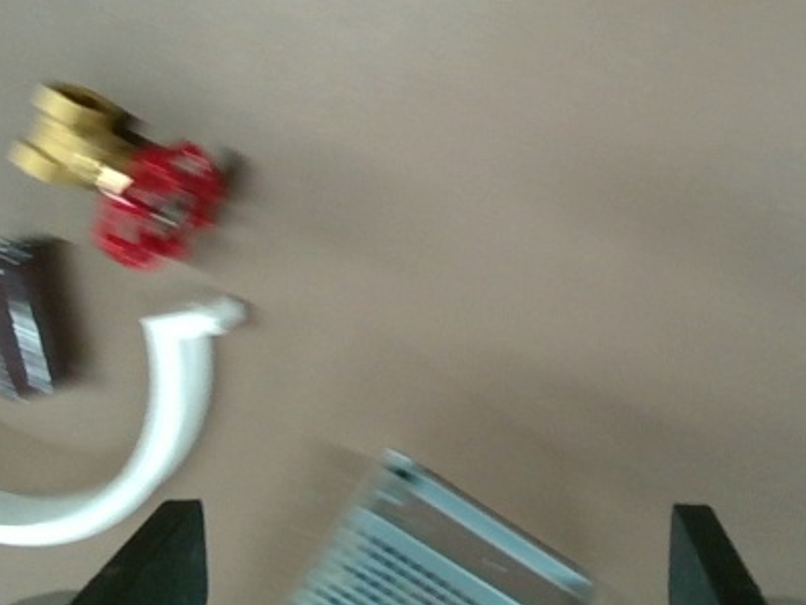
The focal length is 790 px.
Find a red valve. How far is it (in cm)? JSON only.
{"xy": [147, 223], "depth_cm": 27.9}
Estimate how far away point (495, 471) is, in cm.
32.8
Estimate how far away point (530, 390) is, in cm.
31.9
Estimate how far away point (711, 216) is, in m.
0.298
